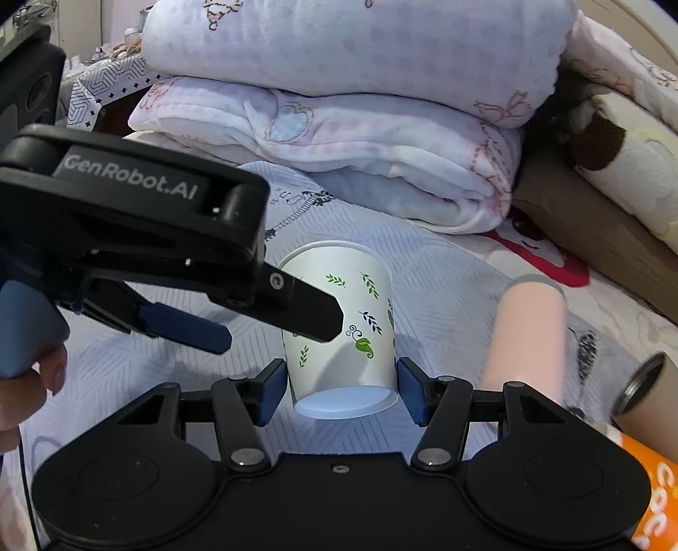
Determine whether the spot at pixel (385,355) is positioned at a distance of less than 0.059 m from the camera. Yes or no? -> No
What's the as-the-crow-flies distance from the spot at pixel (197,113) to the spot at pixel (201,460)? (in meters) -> 0.457
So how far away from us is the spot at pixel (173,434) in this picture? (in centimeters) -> 6.2
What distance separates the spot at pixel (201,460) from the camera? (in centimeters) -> 5.3
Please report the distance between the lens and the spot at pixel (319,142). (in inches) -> 13.0
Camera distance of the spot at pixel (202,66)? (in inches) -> 12.9
